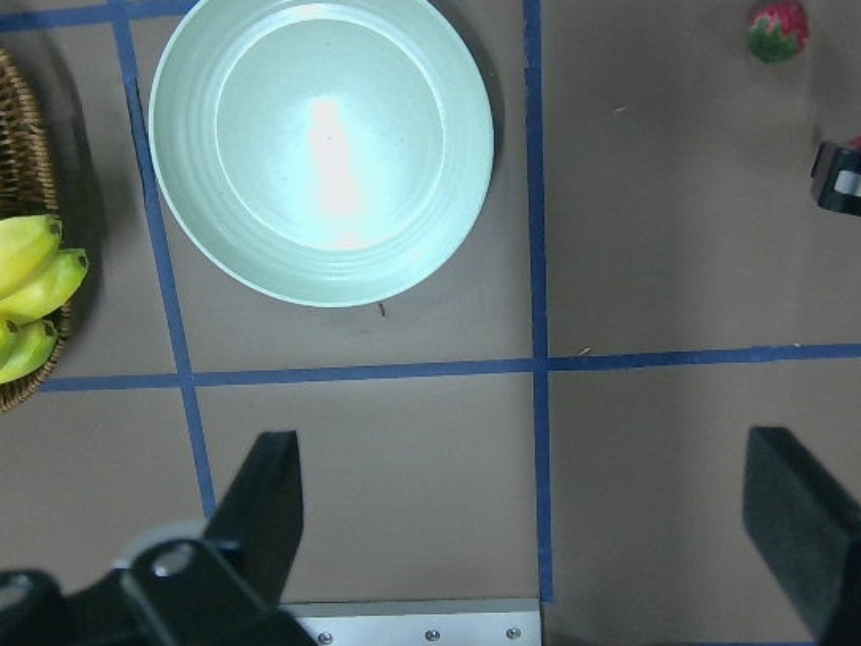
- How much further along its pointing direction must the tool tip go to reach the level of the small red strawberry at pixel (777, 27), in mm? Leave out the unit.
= 266
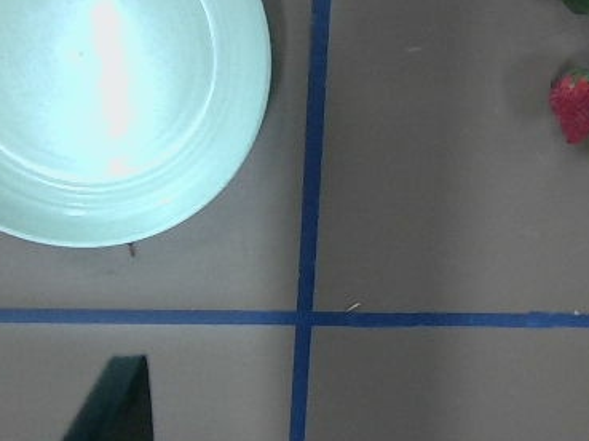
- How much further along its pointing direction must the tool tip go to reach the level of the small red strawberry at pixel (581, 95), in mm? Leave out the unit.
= 239
